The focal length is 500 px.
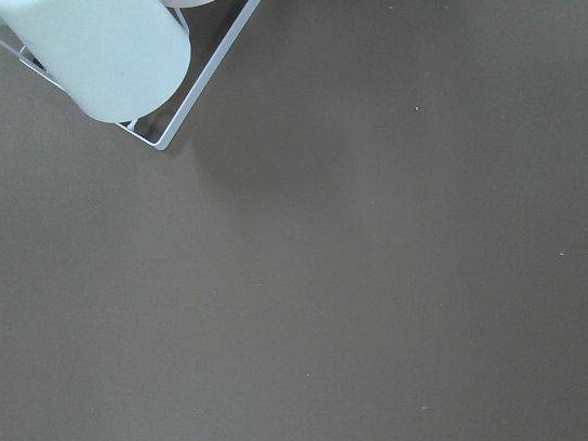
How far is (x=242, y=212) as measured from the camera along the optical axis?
364 mm

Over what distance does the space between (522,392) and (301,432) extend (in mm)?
151

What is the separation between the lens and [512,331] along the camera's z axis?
335mm

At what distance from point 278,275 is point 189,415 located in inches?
4.61

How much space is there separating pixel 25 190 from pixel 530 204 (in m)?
0.367

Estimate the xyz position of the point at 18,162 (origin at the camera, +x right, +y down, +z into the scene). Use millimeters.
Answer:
(-210, -44, 386)

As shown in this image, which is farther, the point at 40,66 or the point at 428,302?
the point at 40,66

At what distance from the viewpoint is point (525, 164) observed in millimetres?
346

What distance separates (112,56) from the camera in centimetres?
25.5

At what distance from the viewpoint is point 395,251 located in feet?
1.146

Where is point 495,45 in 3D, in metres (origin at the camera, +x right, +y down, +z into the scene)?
(0.142, -0.123, 0.358)

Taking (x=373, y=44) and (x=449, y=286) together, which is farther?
(x=373, y=44)

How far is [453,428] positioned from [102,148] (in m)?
0.320

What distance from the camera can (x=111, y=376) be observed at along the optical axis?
14.16 inches

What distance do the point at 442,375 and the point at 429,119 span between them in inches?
6.99

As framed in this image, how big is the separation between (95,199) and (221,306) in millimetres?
124

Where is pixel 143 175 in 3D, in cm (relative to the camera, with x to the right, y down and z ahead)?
(-11.2, -3.3, 37.4)

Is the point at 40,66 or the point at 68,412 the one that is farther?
the point at 40,66

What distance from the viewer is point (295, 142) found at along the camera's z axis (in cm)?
36.6

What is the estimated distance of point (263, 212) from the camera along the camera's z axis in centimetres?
36.2

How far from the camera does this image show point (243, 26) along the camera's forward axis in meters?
0.380
